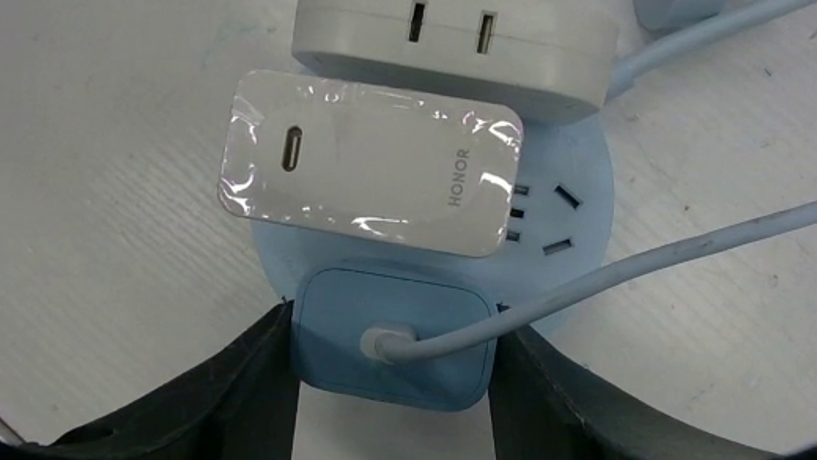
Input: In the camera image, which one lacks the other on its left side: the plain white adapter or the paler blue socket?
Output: the plain white adapter
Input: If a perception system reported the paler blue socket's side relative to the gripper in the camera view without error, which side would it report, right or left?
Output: right
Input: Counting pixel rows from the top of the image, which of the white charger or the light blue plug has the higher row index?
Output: the light blue plug
